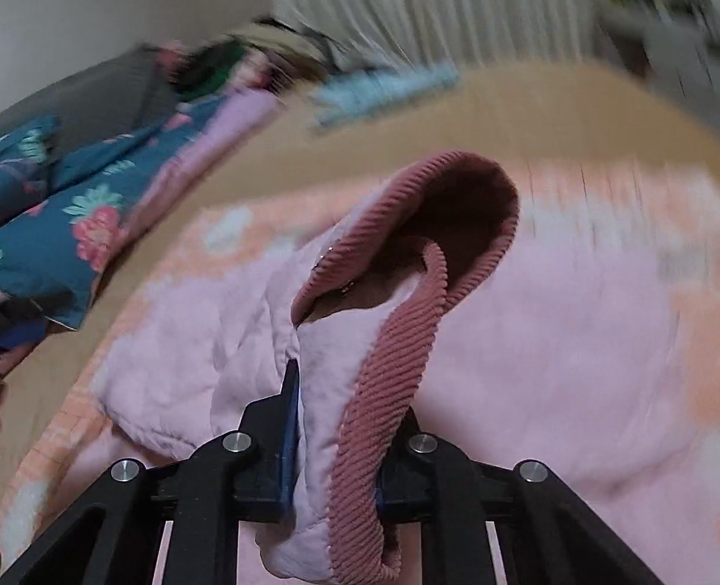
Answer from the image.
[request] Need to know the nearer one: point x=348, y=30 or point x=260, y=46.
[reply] point x=260, y=46
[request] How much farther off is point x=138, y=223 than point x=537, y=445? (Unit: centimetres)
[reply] roughly 49.8 centimeters
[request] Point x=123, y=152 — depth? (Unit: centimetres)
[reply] roughly 88.2 centimeters
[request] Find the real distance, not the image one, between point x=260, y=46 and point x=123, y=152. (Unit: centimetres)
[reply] roughly 131.8 centimeters
